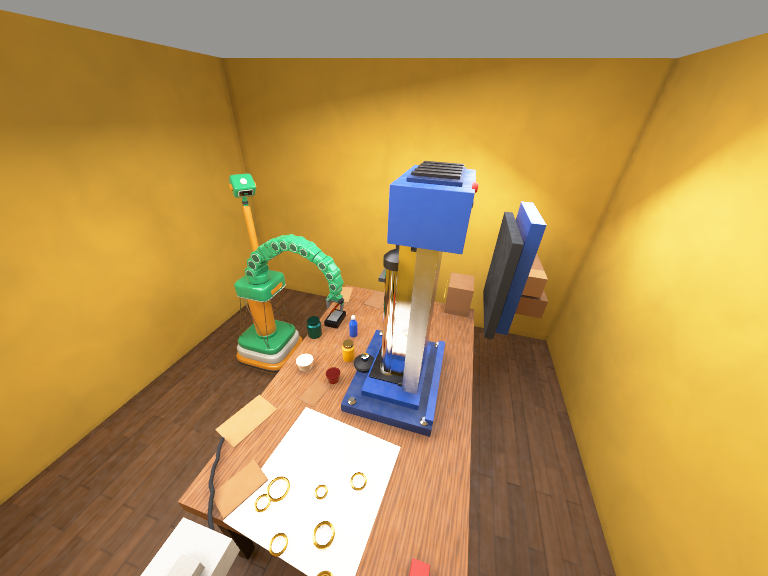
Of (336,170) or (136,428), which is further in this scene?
(336,170)

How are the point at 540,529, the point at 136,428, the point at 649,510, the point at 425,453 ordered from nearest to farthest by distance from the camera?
the point at 425,453
the point at 649,510
the point at 540,529
the point at 136,428

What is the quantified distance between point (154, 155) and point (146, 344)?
150.5 cm

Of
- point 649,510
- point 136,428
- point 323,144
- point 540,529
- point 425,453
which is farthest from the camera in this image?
point 323,144

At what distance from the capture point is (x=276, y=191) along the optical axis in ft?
10.013

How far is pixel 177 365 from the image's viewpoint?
259.1 centimetres

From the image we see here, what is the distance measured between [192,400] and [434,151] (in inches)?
114.16

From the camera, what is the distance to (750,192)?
116.7 cm

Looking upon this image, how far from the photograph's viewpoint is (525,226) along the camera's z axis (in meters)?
1.700

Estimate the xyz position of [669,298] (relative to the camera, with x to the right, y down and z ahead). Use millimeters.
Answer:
(1510, 56, 1486)

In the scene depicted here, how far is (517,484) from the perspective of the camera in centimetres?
185.6

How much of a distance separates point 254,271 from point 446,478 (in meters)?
1.816

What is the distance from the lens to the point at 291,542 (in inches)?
39.41

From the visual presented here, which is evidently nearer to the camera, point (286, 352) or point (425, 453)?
point (425, 453)

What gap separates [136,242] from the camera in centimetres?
212.0

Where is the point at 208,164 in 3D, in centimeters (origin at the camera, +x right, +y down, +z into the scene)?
(-161.5, -113.7, 258.6)

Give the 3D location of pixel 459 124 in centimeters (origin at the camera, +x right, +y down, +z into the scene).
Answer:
(61.2, -132.5, 227.7)

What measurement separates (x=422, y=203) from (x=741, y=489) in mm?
1526

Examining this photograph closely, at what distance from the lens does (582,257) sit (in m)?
2.528

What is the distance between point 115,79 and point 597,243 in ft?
12.137

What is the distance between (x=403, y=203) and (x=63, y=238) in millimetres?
2187

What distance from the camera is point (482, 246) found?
2730 millimetres

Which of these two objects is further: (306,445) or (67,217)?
(67,217)
